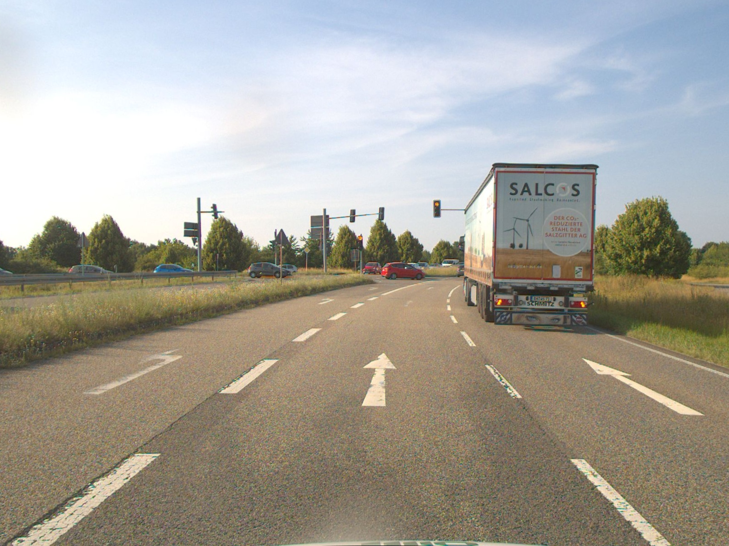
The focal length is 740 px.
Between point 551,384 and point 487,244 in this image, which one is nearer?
point 551,384

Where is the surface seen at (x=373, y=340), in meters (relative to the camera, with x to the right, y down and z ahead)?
(0.18, 1.34, 15.22)

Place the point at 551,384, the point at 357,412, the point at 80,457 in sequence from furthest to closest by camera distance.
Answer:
the point at 551,384, the point at 357,412, the point at 80,457

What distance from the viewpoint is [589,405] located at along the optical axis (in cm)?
847

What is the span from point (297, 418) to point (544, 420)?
2502 mm

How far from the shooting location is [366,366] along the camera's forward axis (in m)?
11.3

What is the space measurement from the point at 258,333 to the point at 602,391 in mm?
8932

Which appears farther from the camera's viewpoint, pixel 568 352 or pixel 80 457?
pixel 568 352

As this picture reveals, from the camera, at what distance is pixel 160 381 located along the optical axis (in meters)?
9.70

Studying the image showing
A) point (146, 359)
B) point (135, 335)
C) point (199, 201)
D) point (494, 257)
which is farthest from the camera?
point (199, 201)

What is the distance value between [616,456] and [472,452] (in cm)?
118

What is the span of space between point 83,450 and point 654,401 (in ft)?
20.8

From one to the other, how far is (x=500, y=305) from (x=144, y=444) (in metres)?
13.7

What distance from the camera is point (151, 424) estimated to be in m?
7.15

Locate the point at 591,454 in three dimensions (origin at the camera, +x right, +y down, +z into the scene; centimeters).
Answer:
(186, 142, 600)

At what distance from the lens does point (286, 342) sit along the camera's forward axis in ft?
48.0

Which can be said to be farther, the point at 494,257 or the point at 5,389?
the point at 494,257

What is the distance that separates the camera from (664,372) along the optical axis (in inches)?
439

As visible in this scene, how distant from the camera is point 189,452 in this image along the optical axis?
609 centimetres

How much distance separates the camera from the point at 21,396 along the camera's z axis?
846 centimetres

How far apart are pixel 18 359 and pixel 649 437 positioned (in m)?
8.81

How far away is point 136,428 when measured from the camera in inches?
276

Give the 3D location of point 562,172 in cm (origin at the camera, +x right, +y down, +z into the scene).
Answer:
(489, -238, 1803)
